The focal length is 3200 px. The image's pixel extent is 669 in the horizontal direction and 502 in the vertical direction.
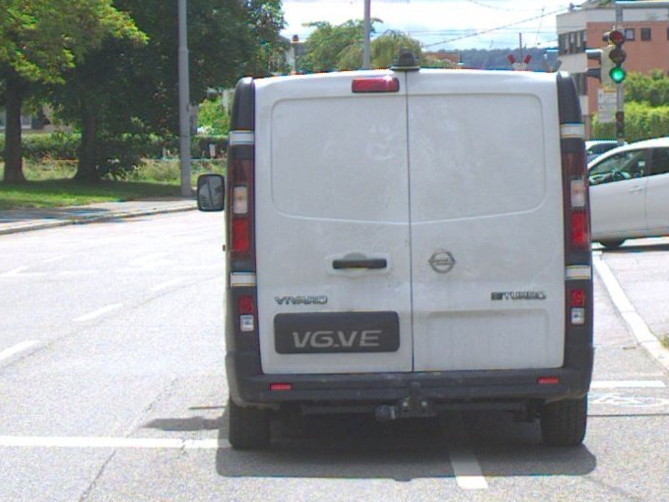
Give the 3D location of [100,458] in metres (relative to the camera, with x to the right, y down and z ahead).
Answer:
(-1.17, 1.03, 16.03)

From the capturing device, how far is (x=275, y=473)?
1538 cm

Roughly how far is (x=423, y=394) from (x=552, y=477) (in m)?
0.75

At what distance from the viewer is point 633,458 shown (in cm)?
1602

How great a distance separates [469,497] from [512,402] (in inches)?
50.0

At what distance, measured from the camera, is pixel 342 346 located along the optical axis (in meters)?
15.6

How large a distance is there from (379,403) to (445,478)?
1.88ft

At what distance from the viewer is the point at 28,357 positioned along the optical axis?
23109mm

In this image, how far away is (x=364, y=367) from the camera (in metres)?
15.5

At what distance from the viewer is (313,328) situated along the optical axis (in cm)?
1550

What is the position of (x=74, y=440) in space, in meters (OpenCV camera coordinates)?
(-1.37, 0.99, 16.88)

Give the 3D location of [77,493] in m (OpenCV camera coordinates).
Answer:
(-1.16, 1.08, 14.40)

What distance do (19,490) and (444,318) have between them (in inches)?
92.7

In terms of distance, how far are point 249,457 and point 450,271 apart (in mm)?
1486

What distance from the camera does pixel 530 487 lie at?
14.8 meters

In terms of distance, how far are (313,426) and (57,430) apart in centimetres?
215

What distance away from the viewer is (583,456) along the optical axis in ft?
53.4

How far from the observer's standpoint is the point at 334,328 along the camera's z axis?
15.5 metres
